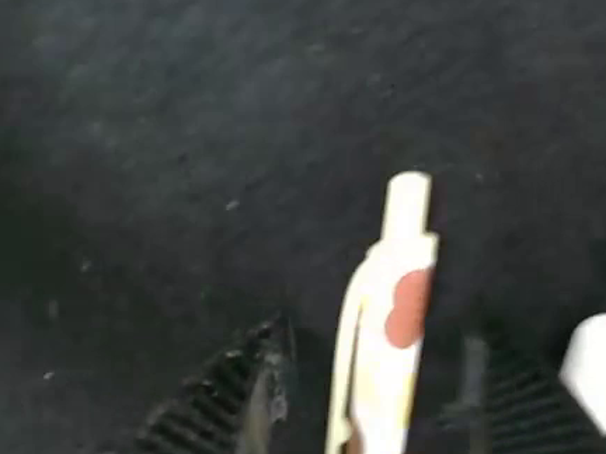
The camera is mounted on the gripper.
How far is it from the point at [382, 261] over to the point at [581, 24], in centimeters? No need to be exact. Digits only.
5

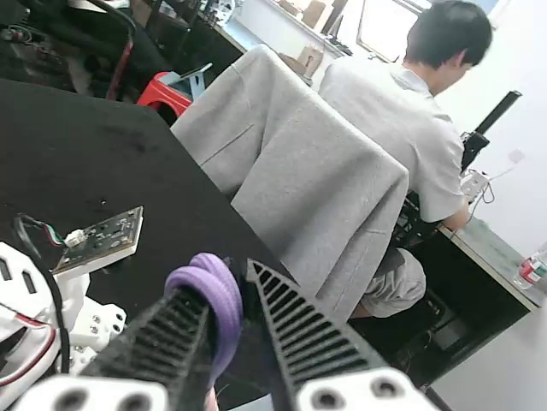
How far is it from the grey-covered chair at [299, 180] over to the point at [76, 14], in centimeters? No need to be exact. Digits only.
148

